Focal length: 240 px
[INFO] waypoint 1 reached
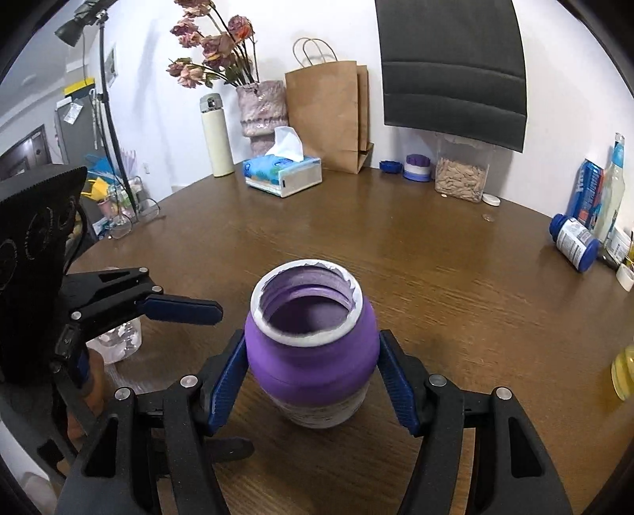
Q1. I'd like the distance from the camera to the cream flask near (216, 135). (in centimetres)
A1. 53.4 cm

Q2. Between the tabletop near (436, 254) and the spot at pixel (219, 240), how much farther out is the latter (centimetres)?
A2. 6.3 cm

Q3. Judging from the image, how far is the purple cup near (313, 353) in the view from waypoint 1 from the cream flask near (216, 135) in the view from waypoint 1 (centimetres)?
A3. 64.5 cm

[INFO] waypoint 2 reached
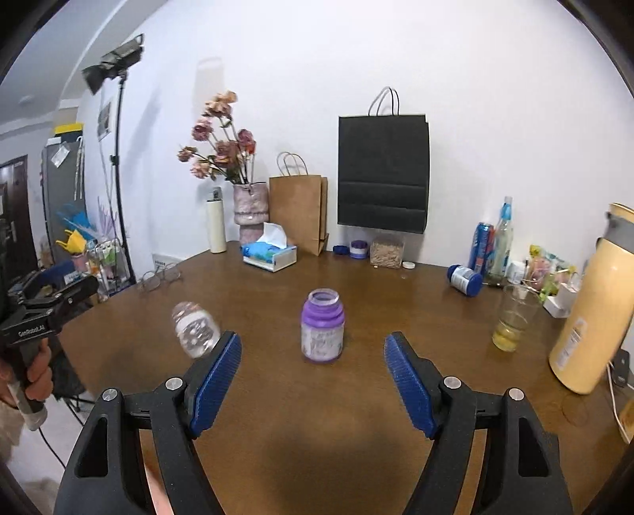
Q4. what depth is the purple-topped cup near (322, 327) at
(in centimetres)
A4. 32.5 cm

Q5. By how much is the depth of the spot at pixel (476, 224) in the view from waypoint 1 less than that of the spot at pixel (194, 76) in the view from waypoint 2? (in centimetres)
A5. 49.8 cm

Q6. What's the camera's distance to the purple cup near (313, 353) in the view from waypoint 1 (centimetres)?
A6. 8.0 cm

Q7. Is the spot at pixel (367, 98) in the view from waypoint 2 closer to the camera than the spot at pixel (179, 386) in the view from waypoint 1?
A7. no

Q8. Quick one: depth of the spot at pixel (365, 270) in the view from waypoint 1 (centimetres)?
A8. 25.4 cm

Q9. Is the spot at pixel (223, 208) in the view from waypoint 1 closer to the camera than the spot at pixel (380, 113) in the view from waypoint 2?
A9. yes

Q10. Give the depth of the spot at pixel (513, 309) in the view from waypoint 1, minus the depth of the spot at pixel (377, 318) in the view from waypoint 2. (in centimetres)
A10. -27.7 cm

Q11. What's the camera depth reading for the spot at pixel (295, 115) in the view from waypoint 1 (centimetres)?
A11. 52.4 cm

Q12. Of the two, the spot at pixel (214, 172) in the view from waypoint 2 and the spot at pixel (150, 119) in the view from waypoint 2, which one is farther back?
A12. the spot at pixel (150, 119) in the view from waypoint 2

